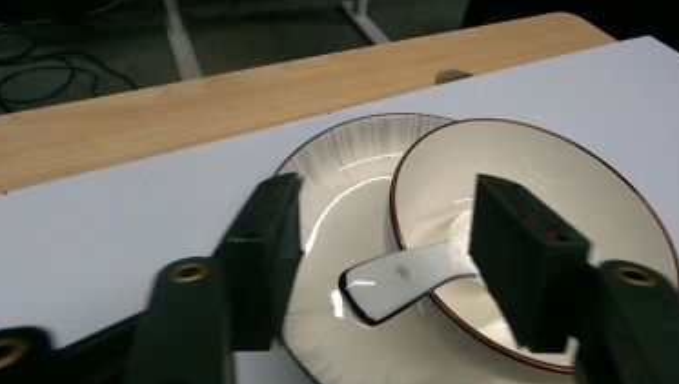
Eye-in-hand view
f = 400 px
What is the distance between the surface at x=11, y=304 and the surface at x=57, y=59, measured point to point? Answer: 1466 mm
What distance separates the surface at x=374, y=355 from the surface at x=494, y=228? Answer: 110 mm
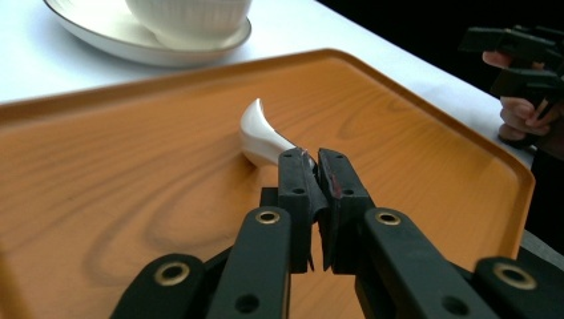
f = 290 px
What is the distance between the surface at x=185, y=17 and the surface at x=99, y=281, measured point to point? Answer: 196 mm
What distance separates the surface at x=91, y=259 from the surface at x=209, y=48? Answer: 204 mm
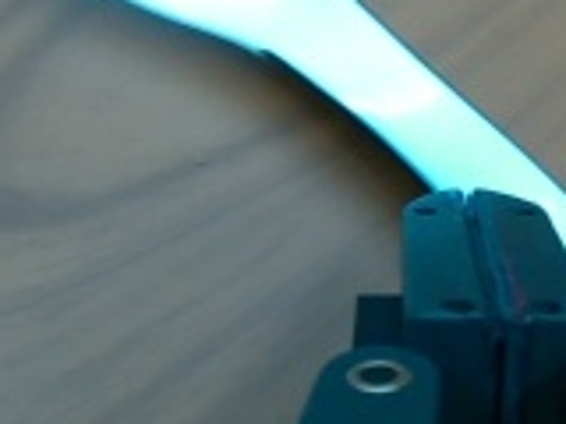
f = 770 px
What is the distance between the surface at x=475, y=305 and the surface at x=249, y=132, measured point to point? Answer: 66 mm
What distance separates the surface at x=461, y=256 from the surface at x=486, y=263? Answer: 3 mm
